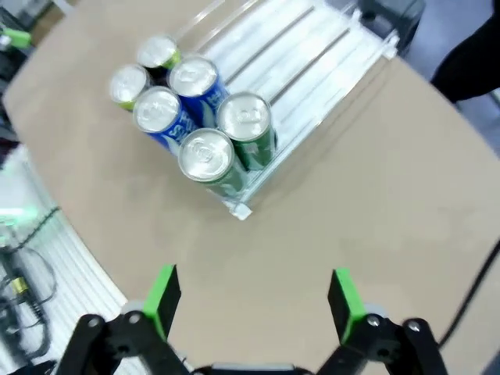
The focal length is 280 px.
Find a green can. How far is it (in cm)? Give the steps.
Position in the image: (244, 115)
Endpoints: (232, 141), (271, 115)
Size in the image = √((271 − 232)² + (141 − 115)²) = 47 px
Real size ≈ 4.4 cm
Distance from the camera = focal length × real size / size in the image = 280 × 4.4 / 47 = 26.2 cm
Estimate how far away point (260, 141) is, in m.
0.271
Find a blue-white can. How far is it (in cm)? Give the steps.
Position in the image: (195, 80)
Endpoints: (185, 104), (220, 77)
Size in the image = √((220 − 185)² + (104 − 77)²) = 44 px
Real size ≈ 4.6 cm
Distance from the camera = focal length × real size / size in the image = 280 × 4.6 / 44 = 29.3 cm
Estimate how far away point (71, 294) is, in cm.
54.9
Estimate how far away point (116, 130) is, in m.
0.435
